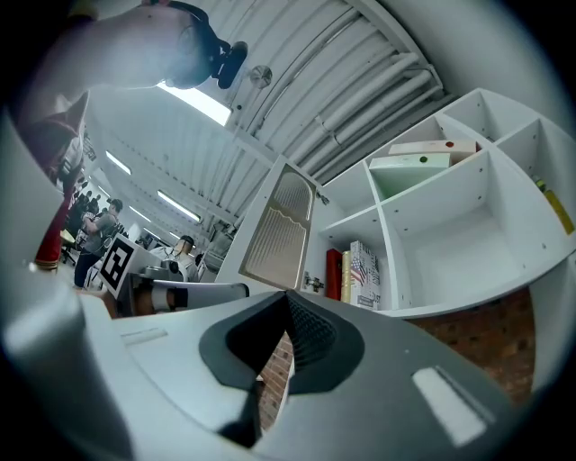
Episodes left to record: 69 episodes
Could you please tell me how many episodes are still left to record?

There are 69 episodes left to record.

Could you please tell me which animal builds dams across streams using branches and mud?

Beavers build dams across streams using branches and mud.

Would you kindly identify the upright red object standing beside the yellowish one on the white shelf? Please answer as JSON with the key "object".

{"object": "book"}

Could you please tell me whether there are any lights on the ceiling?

Yes, there are long, bright lights on the ceiling.

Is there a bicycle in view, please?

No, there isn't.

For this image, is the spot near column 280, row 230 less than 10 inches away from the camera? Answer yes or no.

no

